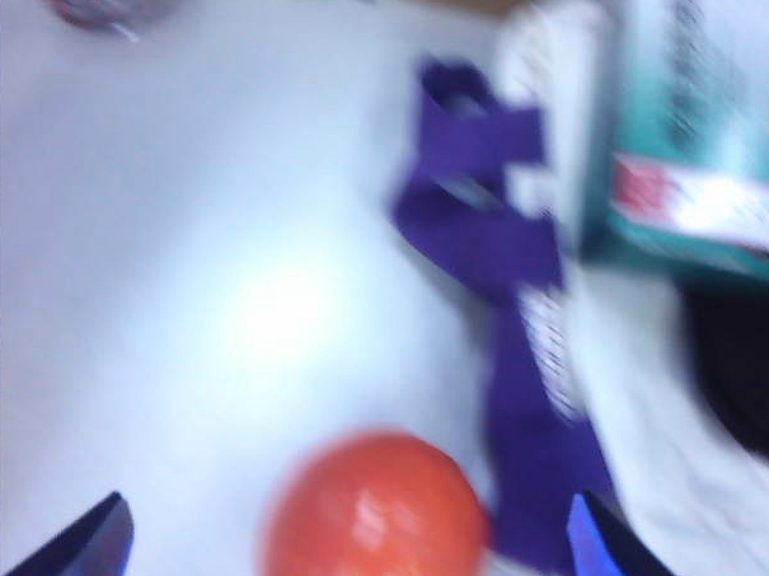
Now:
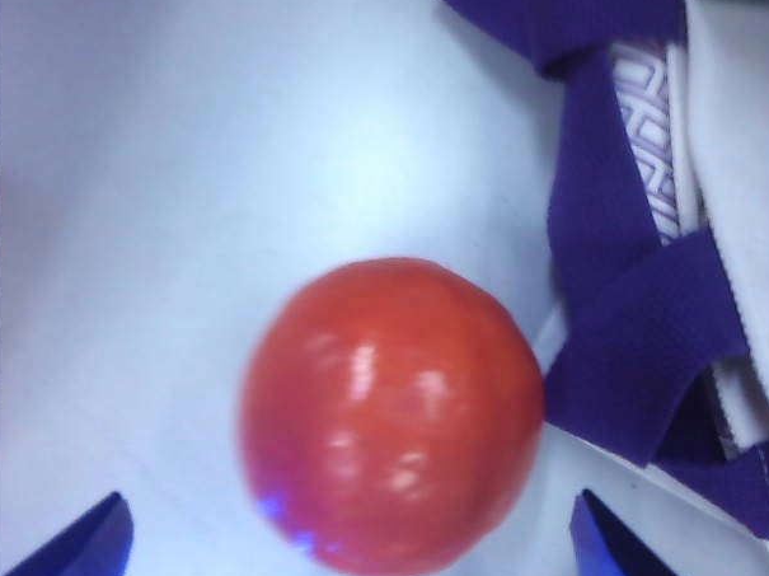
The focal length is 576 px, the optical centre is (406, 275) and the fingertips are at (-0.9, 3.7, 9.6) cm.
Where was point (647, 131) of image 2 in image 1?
[551, 347]
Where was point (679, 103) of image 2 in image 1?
[570, 333]
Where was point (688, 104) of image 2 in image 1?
[575, 333]
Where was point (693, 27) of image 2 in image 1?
[576, 284]
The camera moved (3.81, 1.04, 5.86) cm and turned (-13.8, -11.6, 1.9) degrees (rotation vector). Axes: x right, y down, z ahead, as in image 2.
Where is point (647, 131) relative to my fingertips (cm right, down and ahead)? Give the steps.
In image 1: (551, 347)
Lens distortion: small
Corrected for the turn = (551, 347) rotated by (13.8, 11.6, -1.9) degrees = (684, 200)
Parallax in y = 200 - 131 = 69 px
Pixels from centre = 200 - 275 = -75 px
Depth = (focal length * move down - pixels from centre * move ahead) / parallax = (576 * 1.04 - (-75) * 5.86) / 69 = (599.04 - (-439.5)) / 69 = 1038.54 / 69 = 15.1 cm
Right of the camera = (x - centre x) * depth / focal length = (647 - 406) * 15.1 / 576 = 6.3 cm
Down from the camera = (y - centre y) * depth / focal length = (131 - 275) * 15.1 / 576 = -3.8 cm
From the fingertips = (right, down, depth) - fingertips = (6.3, -3.8, 15.1) - (-0.9, 3.7, 9.6) = (7.2, -7.5, 5.5) cm
Would the fingertips close on that exact spot? no
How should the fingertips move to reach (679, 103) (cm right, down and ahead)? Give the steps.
In image 1: (570, 333)
Lens distortion: small
Corrected for the turn = (570, 333) rotated by (13.8, 11.6, -1.9) degrees = (707, 184)
Parallax in y = 184 - 103 = 81 px
Pixels from centre = 184 - 275 = -91 px
Depth = (focal length * move down - pixels from centre * move ahead) / parallax = (576 * 1.04 - (-91) * 5.86) / 81 = (599.04 - (-533.26)) / 81 = 1132.3 / 81 = 14.0 cm
Right of the camera = (x - centre x) * depth / focal length = (679 - 406) * 14.0 / 576 = 6.6 cm
Down from the camera = (y - centre y) * depth / focal length = (103 - 275) * 14.0 / 576 = -4.2 cm
From the fingertips = (right, down, depth) - fingertips = (6.6, -4.2, 14.0) - (-0.9, 3.7, 9.6) = (7.5, -7.9, 4.4) cm
Would the fingertips close on that exact spot? no
